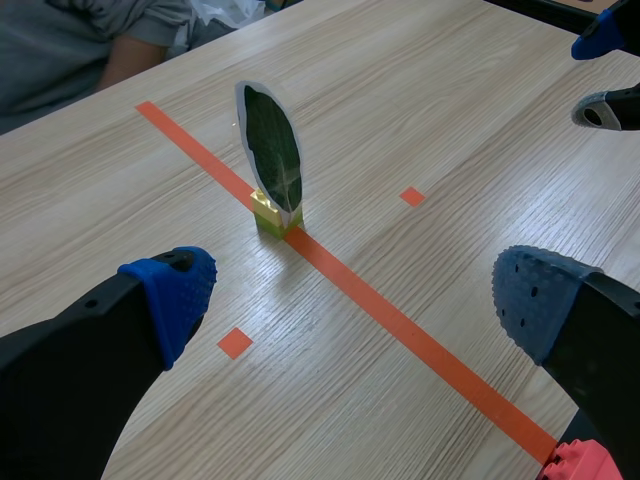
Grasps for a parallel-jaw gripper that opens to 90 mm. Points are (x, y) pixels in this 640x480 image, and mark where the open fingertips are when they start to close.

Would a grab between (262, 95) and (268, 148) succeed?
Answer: Yes

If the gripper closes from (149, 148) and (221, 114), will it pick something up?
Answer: No

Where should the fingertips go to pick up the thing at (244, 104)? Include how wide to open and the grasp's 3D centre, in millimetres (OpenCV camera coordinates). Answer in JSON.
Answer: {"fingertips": [[225, 134], [296, 106]], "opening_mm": 56, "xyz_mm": [-44, -91, 280]}

